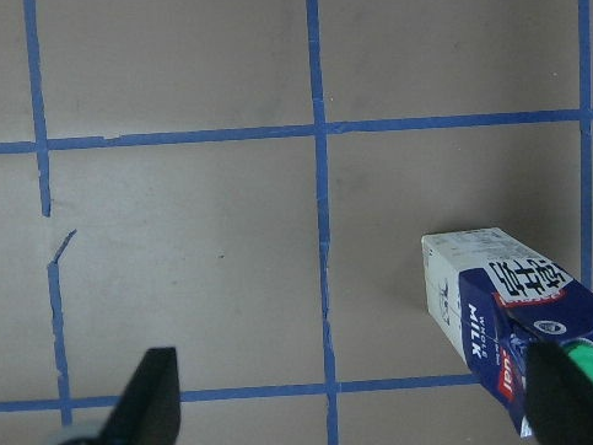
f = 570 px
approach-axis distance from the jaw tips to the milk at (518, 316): 7 inches
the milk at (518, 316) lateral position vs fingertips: 5 inches right
